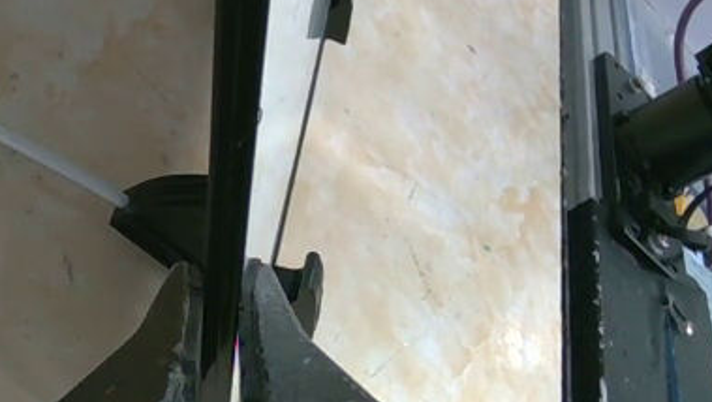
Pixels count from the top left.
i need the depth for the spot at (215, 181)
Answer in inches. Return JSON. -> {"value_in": 4}
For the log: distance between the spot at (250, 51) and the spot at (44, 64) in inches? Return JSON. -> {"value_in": 7}
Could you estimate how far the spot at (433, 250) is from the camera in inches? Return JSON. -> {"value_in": 15}
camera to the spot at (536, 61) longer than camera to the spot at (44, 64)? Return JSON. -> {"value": true}
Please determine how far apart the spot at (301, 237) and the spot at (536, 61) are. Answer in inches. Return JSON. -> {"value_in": 12}
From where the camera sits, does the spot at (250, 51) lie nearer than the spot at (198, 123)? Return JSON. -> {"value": true}
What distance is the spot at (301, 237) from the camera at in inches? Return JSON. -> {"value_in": 12}
